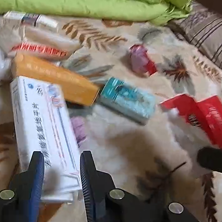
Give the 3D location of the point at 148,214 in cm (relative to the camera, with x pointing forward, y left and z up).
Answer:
(7.1, -1.8, -4.2)

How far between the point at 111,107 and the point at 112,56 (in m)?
0.148

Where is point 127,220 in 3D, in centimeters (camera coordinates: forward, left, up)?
(6.7, -0.8, -4.2)

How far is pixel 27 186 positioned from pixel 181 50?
54.8cm

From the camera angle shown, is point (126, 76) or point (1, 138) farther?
point (126, 76)

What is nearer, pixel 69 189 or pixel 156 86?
pixel 69 189

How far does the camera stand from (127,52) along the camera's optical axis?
404 millimetres

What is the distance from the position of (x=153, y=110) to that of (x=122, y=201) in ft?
0.682

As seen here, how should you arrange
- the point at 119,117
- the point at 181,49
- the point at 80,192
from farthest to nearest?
the point at 181,49 → the point at 119,117 → the point at 80,192

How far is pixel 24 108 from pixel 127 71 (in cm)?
24.7

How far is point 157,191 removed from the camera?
0.658 ft

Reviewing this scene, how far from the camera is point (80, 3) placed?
0.455 metres

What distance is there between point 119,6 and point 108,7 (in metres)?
0.045

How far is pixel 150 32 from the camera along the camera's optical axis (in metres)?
0.591

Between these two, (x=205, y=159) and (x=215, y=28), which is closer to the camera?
(x=205, y=159)

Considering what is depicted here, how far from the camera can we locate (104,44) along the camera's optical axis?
0.404 metres

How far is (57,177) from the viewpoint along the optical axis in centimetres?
14.1

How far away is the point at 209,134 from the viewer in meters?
0.158

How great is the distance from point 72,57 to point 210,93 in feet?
1.094

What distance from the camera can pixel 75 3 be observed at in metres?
0.448

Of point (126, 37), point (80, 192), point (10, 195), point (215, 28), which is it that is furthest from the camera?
point (215, 28)

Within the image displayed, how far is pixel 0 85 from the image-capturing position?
0.729 feet

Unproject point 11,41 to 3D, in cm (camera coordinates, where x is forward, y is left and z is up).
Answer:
(21.7, 12.6, 9.2)
